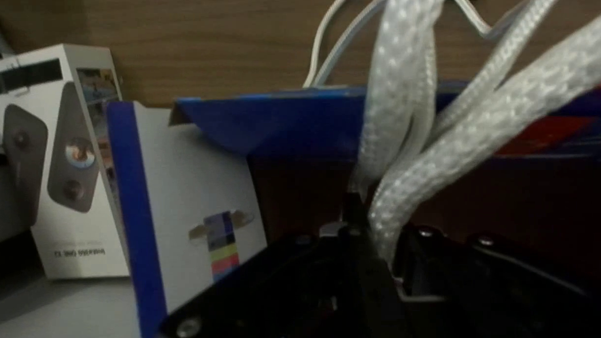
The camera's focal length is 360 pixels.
Check if the spot at column 70, row 30 is closer to camera than the spot at column 166, row 300. Answer yes or no. no
Work out how far the spot at column 313, row 166 is from the camera's viewpoint. ~35.5 centimeters
Of the spot at column 116, row 272 and the spot at column 215, row 273, which has the smaller depth? the spot at column 215, row 273
distance the spot at column 166, row 300 and the spot at column 116, row 272 ~27.2 centimeters
